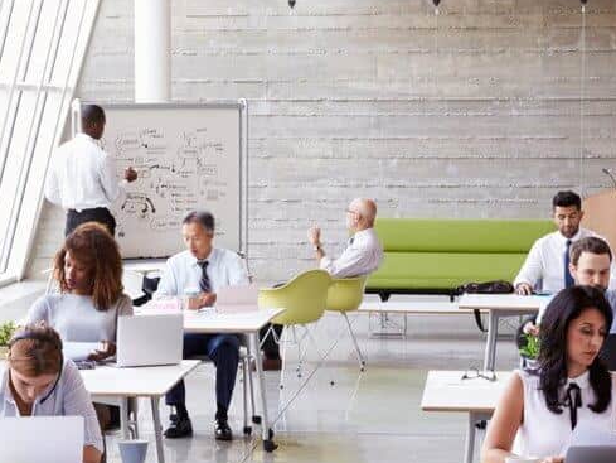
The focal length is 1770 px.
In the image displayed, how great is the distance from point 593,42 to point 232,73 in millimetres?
3792

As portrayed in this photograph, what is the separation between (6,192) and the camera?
18372 mm

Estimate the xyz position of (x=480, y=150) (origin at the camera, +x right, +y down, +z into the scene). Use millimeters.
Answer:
(1808, -841, 18882)

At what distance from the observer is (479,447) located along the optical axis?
8197 millimetres

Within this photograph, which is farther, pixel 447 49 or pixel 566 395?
pixel 447 49

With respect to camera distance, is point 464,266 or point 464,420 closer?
point 464,420

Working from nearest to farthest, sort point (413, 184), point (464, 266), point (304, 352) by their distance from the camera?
point (304, 352) → point (464, 266) → point (413, 184)

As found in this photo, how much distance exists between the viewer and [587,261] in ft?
25.1

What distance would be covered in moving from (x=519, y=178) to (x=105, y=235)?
11.3m

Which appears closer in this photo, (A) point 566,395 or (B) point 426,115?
(A) point 566,395

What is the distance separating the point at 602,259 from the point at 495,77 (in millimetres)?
11352

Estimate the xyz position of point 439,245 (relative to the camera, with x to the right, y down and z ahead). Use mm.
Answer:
(1219, 134, 16667)

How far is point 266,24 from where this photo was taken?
19.1 meters

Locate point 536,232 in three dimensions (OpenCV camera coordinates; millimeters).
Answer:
(2117, 19, 16694)

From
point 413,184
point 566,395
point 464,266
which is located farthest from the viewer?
point 413,184

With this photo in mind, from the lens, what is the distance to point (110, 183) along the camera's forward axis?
13.3 m

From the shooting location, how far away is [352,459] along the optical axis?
30.4 ft

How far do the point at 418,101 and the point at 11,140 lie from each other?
4.31 meters

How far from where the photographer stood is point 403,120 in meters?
18.9

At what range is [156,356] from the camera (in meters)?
7.80

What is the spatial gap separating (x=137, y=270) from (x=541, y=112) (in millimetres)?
6270

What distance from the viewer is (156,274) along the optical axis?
14.2 meters

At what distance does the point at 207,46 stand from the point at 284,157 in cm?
145
